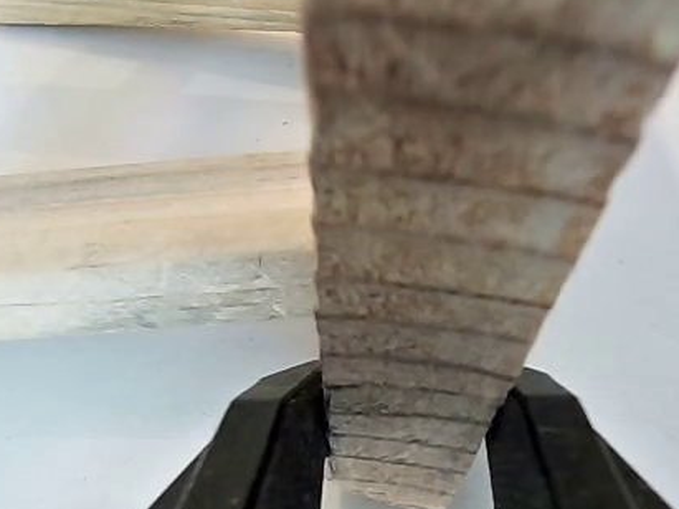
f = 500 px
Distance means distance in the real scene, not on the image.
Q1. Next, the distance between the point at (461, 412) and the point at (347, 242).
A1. Roughly 33 mm.

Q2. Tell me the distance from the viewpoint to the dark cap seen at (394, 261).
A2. No dark cap in view, so I can't say.

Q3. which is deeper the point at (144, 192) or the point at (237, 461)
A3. The point at (144, 192) is further.

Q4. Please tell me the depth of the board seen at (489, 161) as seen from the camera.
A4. Estimated at 56 mm.

